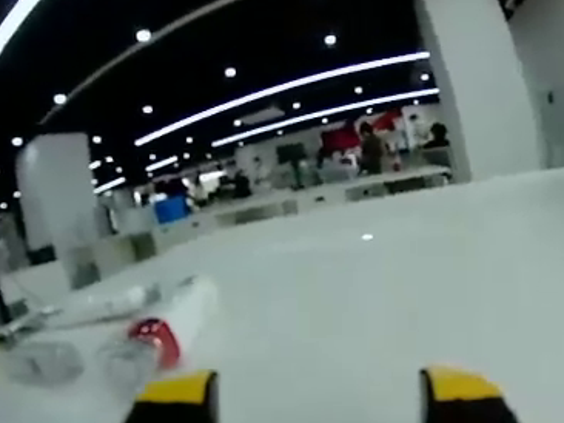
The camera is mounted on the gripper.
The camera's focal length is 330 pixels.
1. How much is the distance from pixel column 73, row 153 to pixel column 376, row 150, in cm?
Roughly 428.0 centimetres.
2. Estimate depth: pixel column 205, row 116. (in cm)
Roughly 520.3 centimetres.
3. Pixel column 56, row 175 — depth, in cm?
Close to 365.1 centimetres.
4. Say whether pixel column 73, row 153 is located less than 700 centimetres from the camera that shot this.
yes
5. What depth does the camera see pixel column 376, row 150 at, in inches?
About 155.7 inches from the camera.
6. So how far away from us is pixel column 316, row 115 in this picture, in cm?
498.7 centimetres, roughly.
